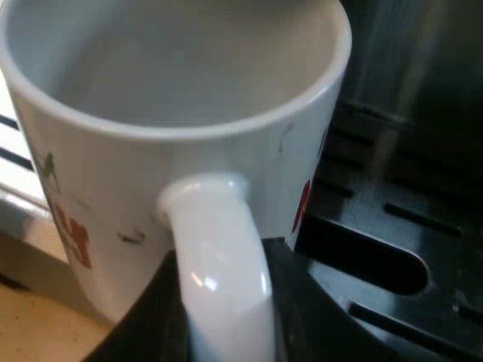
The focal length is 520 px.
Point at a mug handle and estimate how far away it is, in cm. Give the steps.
Pixel: (225, 283)
Edge pixels: (180, 280), (266, 260)
Size in pixels = √((266 - 180)² + (280 - 260)²) = 88 px
Actual size ≈ 1.6 cm
Depth = focal length × actual size / size in pixels = 520 × 1.6 / 88 = 9.5 cm
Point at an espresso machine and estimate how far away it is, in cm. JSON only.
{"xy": [387, 262], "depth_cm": 20.8}
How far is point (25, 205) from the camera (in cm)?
21.5
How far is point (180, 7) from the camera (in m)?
0.167
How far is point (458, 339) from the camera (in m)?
0.178
